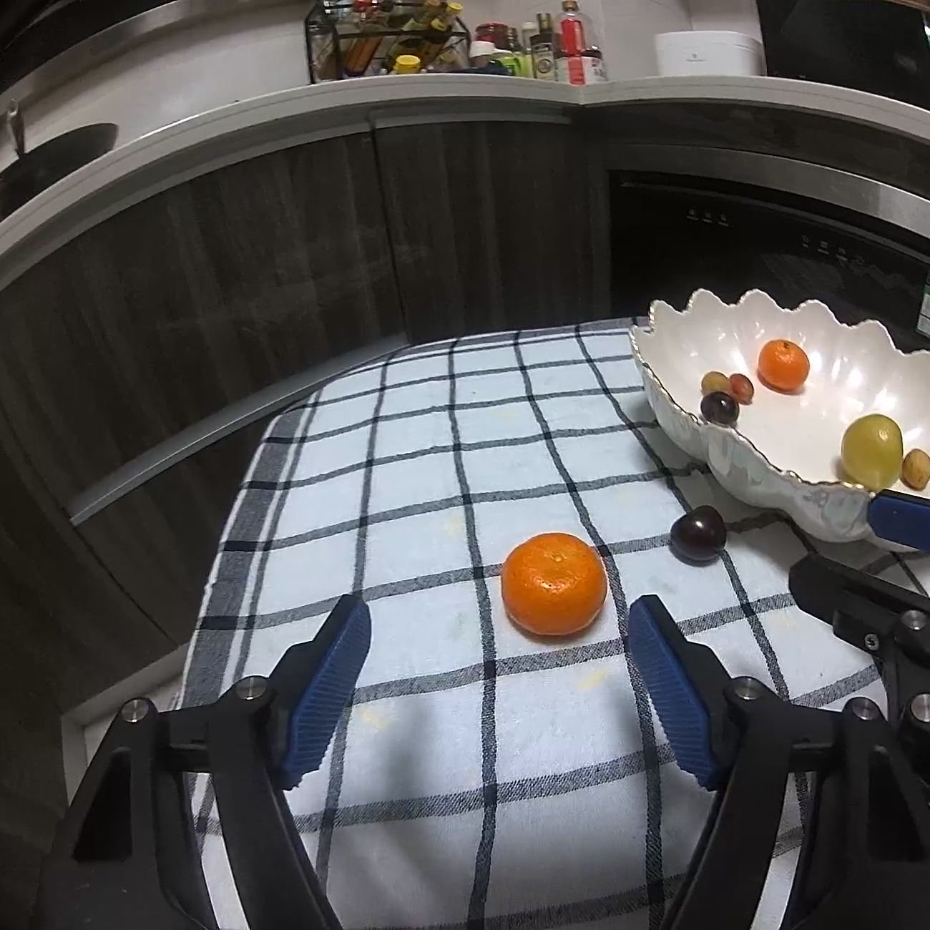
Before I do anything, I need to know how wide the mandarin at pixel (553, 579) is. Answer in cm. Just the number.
4.3
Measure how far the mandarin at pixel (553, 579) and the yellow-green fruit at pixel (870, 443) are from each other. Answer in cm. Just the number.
20.9
